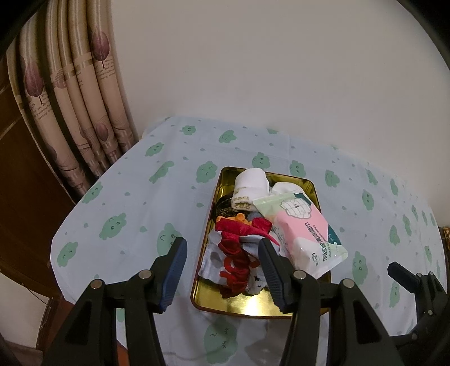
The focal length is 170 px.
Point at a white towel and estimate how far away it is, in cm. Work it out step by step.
Location: (250, 183)
Edges: (234, 187), (268, 191)
Span in the image = sqrt((268 - 234)^2 + (191 - 187)^2) = 34 px
Physical span: about 5.4 cm
Depth = focal length * physical span / span in the image = 170 * 5.4 / 34 = 27.0 cm
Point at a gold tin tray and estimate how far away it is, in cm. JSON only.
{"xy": [205, 294], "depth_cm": 20.8}
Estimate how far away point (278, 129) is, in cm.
49.7
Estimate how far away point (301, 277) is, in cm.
7.1
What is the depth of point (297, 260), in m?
0.180
